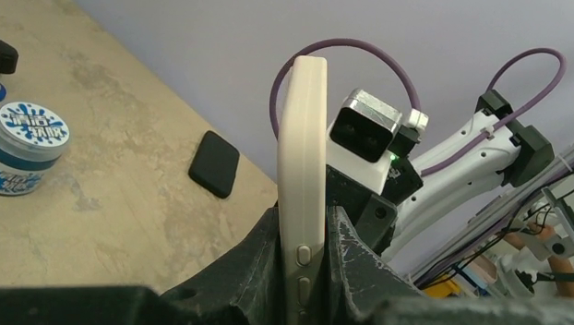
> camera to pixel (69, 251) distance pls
about 41.1 centimetres
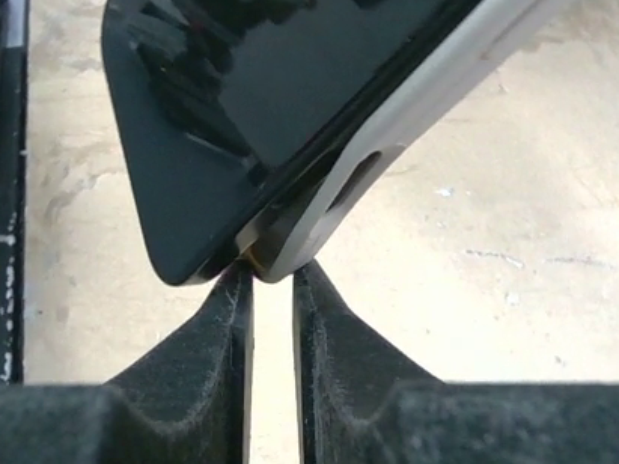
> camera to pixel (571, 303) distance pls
about 31.6 centimetres
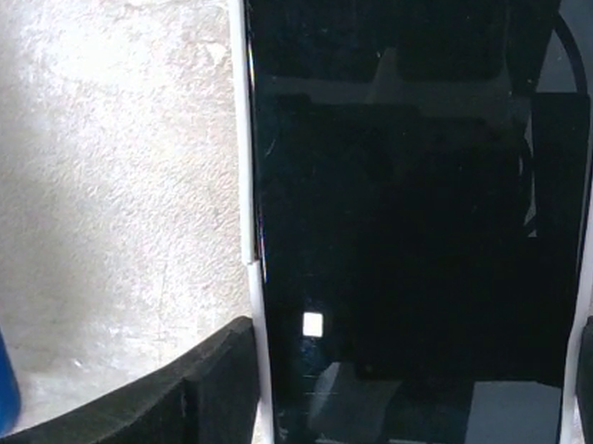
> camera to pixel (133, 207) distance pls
about 15.9 centimetres
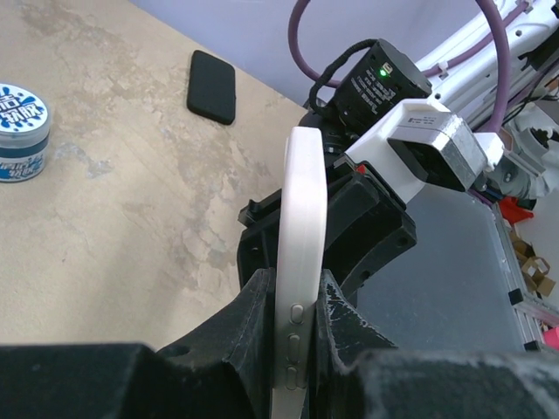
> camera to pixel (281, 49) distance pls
about 70.2 centimetres
